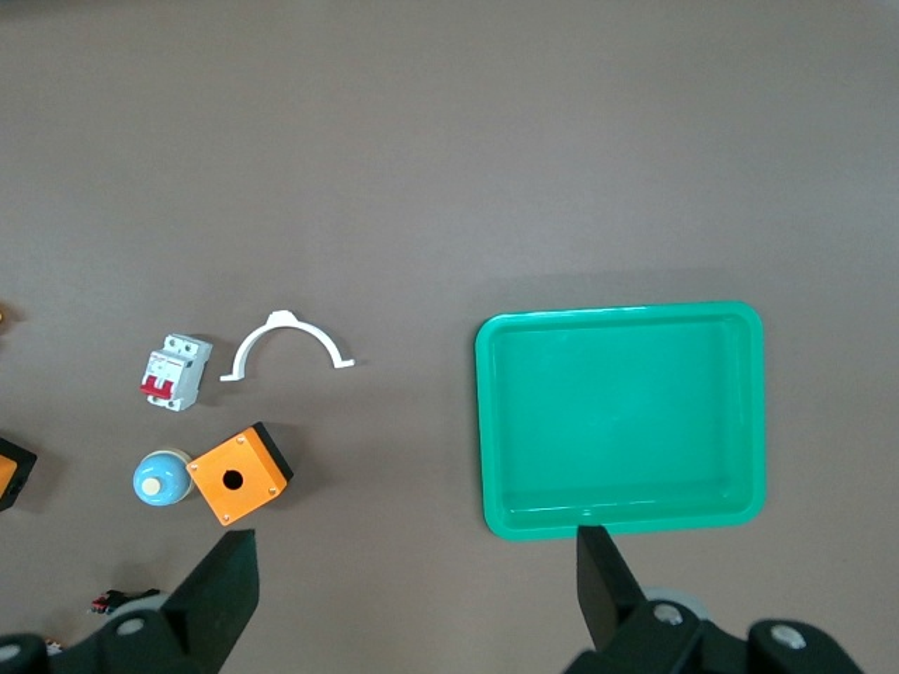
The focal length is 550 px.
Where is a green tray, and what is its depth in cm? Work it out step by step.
Location: (622, 413)
Opposite edges: (481, 428), (762, 413)
Size in the image = sqrt((762 - 481)**2 + (428 - 413)**2) = 281 px
Actual size ~ 33.5 cm
Depth = focal length * actual size / size in the image = 550 * 33.5 / 281 = 65.6 cm
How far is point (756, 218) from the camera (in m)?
0.642
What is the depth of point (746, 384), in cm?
63.9
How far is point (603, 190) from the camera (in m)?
0.634
